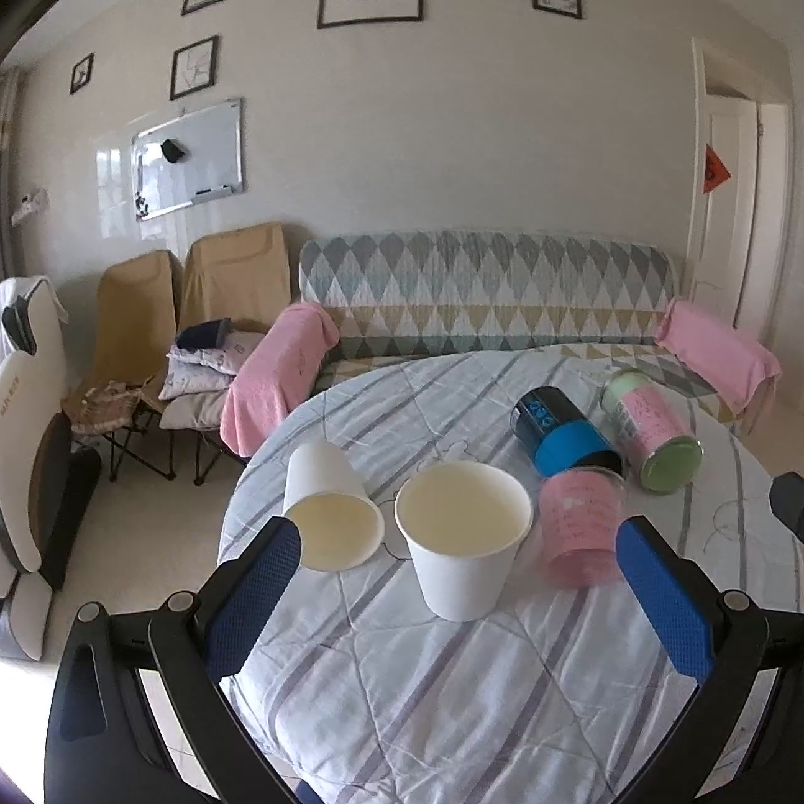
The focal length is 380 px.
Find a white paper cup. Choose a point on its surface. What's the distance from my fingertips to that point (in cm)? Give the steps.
Where the fingertips would meet: at (454, 509), depth: about 13.1 cm
White paper cup: at (465, 547), depth: about 17.0 cm
Ahead = object depth - fingertip depth = 17.0 - 13.1 = 3.9 cm
Right of the fingertips: about 0.5 cm
Down from the fingertips: about 3.0 cm
Total distance = sqrt(ahead^2 + right^2 + down^2) = sqrt(3.9^2 + 0.5^2 + 3.0^2) = 4.9 cm
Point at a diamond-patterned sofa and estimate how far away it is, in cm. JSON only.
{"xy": [483, 305], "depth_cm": 134.7}
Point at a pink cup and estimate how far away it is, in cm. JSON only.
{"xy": [580, 529], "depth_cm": 21.9}
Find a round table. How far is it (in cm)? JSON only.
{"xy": [465, 684], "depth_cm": 17.6}
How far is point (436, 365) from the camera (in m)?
0.512
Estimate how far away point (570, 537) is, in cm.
21.8
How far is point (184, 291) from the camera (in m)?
1.223
